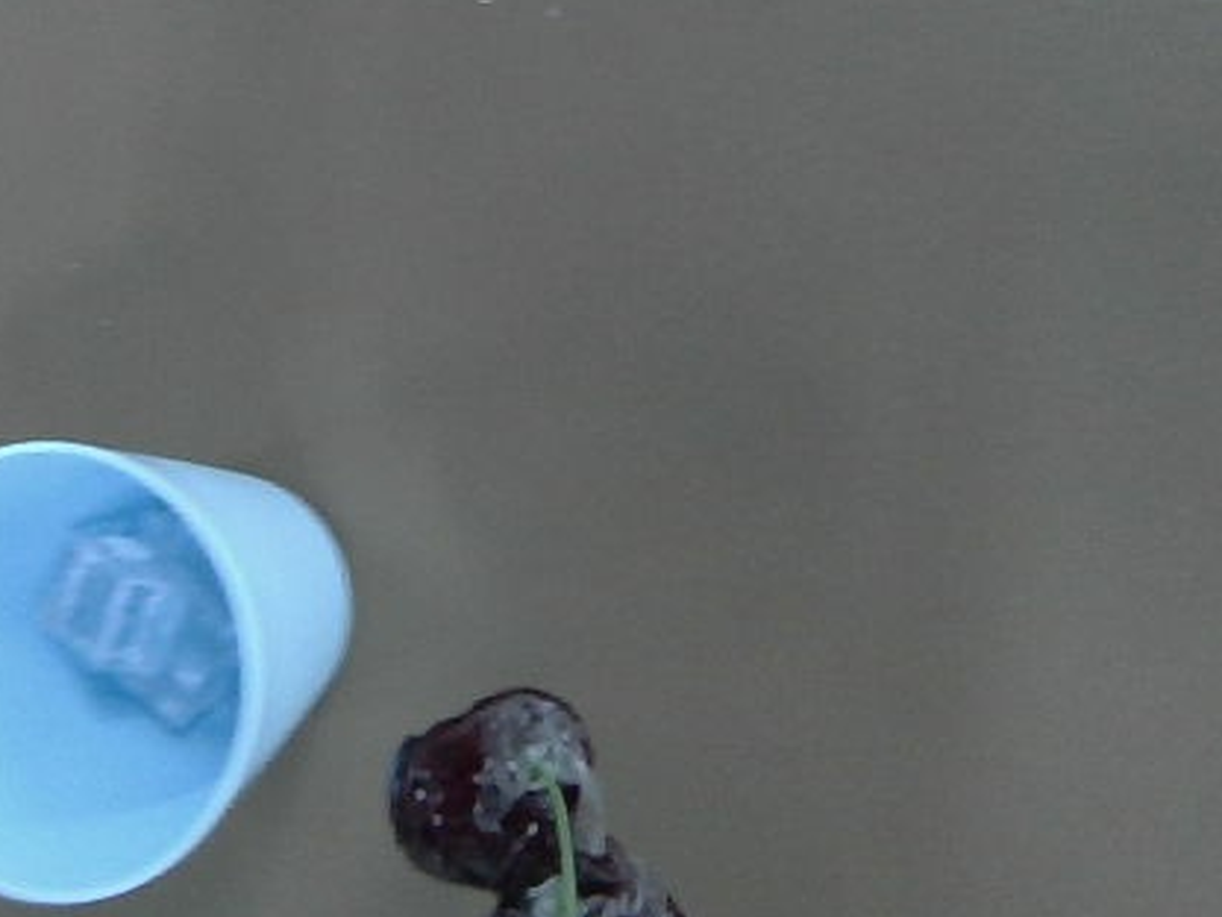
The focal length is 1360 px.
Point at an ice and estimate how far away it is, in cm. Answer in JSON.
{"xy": [139, 612], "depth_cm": 28.8}
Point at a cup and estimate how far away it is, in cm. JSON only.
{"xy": [27, 780], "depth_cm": 25.8}
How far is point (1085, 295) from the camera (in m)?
0.271
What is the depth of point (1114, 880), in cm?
26.1
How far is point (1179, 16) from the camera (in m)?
0.271
